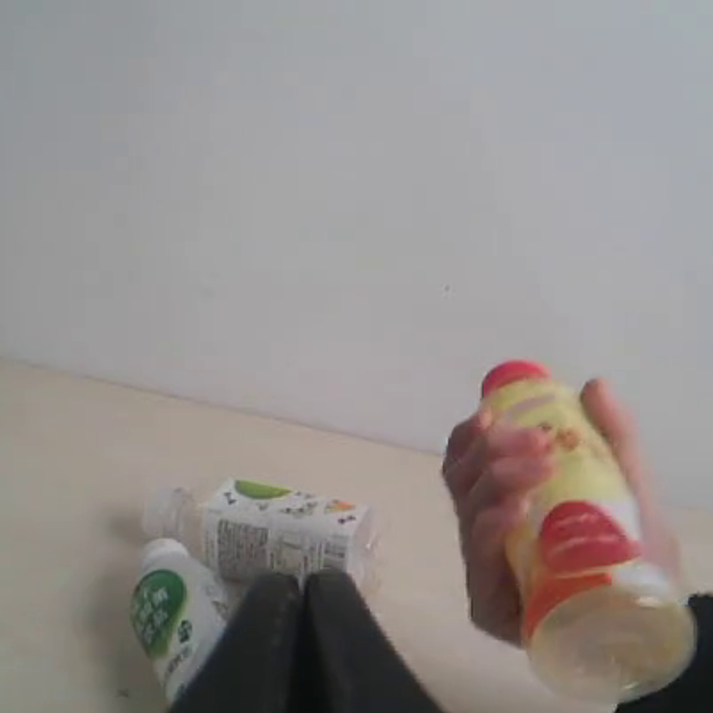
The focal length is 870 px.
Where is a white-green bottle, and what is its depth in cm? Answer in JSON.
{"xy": [178, 612], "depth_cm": 53.3}
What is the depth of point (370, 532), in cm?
64.4
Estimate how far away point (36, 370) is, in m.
1.02
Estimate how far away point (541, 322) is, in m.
0.75
